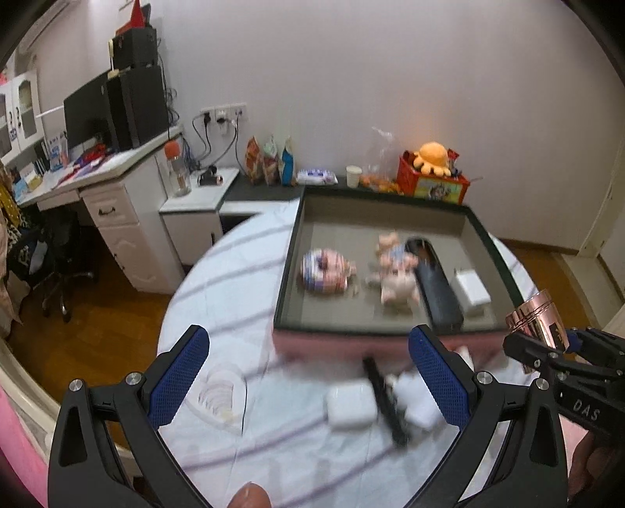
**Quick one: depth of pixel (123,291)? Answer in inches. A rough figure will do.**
45 inches

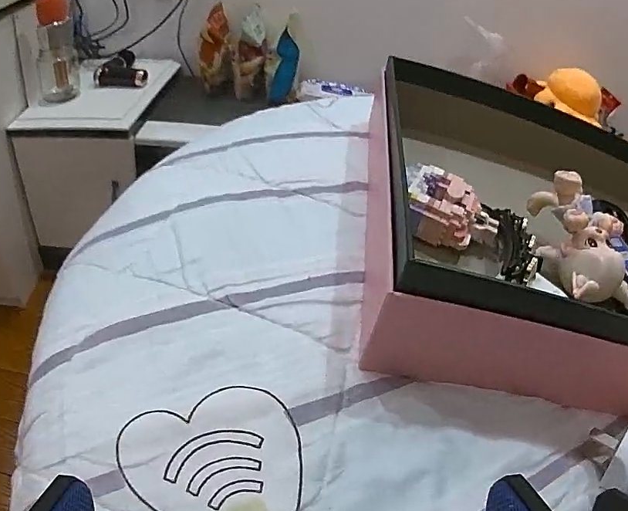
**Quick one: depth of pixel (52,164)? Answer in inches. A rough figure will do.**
36 inches

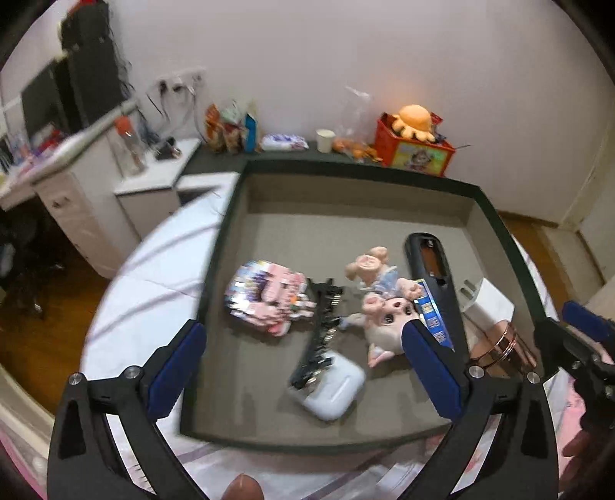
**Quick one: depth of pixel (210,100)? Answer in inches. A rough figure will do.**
33 inches

